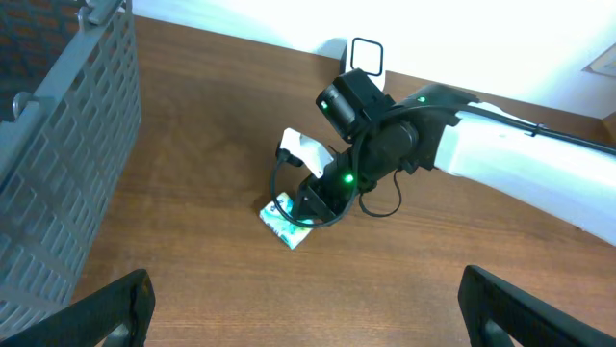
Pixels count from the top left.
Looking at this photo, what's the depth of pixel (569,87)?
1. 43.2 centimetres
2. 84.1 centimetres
2.
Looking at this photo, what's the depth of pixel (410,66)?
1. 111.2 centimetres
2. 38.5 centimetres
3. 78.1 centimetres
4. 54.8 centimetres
3.
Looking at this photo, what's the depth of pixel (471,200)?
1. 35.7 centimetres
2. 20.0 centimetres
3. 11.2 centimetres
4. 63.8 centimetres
4.
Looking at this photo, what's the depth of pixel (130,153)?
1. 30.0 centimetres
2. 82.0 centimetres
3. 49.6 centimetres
3.
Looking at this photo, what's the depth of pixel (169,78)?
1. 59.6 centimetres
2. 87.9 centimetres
1.
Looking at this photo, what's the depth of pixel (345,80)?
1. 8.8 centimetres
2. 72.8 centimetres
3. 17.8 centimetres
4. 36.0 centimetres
4.
